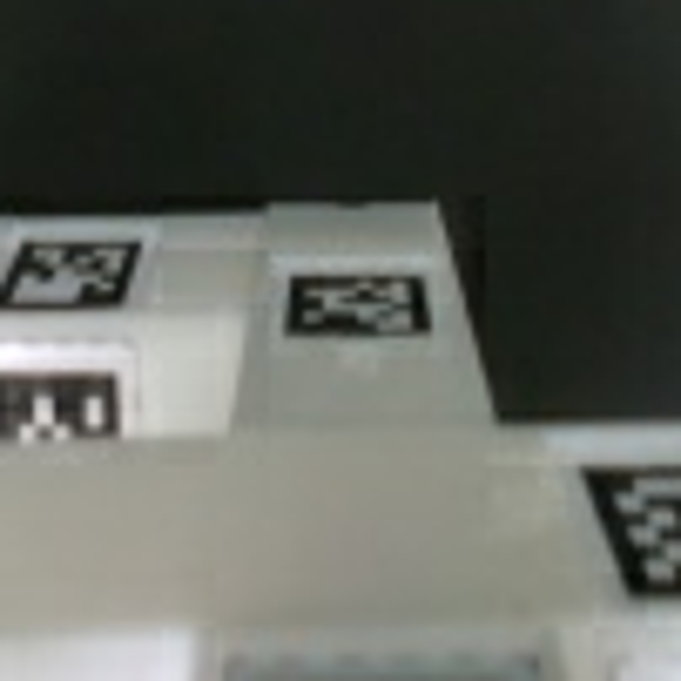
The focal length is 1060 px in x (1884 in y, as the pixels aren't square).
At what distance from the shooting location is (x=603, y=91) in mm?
179

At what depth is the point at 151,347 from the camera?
0.433ft

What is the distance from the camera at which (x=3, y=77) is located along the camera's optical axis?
17.9 cm

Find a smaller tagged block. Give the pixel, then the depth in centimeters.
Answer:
(165, 327), 13.2 centimeters

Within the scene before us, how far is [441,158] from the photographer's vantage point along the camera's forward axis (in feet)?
0.594

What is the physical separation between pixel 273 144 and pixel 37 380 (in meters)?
0.060

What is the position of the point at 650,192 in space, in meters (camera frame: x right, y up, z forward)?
(0.053, 0.014, 0.182)

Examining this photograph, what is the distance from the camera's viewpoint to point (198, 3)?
177 millimetres

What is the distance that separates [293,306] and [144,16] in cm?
5.9

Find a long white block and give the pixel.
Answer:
(313, 664)

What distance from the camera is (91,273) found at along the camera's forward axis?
142mm

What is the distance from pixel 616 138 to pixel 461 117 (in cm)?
2.6

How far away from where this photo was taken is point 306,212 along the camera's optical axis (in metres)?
0.180

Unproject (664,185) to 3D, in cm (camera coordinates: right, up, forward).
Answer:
(5.5, 1.5, 18.2)

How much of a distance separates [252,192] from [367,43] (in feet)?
0.080

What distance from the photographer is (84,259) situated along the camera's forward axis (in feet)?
0.477
